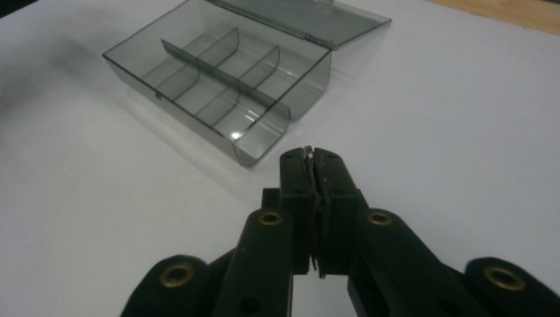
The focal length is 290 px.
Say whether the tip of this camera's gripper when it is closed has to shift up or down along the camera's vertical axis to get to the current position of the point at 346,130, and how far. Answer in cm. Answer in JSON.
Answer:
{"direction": "up", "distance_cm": 3.1}

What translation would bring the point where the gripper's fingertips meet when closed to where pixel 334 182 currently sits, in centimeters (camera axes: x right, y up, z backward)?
(0.7, -0.1, 2.8)

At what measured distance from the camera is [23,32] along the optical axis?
1.307ft

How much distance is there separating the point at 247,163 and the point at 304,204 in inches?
6.17

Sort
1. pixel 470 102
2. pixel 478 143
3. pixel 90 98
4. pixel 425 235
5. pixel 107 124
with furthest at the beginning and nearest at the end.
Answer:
1. pixel 90 98
2. pixel 107 124
3. pixel 470 102
4. pixel 478 143
5. pixel 425 235

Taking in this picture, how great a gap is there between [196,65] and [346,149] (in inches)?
6.82

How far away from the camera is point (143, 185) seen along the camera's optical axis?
9.47 inches

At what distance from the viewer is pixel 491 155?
0.223 metres

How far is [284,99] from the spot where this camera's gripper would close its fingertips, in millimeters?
123

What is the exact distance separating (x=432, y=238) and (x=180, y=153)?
0.687 ft

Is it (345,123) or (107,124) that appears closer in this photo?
(345,123)

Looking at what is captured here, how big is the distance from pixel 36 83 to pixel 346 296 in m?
0.399

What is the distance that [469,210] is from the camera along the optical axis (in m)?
0.201

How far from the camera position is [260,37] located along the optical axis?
29.3cm

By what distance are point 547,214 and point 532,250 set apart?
0.031 meters

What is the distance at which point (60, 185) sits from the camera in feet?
0.821

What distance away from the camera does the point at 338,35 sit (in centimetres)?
32.1

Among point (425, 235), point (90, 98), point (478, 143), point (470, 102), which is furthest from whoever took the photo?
point (90, 98)

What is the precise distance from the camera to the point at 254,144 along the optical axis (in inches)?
8.77

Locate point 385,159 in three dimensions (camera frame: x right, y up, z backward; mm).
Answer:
(85, -1, -231)

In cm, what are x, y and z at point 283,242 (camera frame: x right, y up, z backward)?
(0.1, -1.9, -6.5)

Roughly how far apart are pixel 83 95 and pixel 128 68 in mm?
65

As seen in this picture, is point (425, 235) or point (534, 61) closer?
point (425, 235)

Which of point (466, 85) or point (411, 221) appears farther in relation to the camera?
point (466, 85)

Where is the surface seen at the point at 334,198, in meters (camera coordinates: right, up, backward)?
(0.015, -0.011, -0.077)

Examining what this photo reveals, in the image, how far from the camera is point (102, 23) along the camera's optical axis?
389 mm

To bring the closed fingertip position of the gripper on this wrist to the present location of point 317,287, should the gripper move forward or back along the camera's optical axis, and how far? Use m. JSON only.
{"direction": "forward", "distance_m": 0.072}
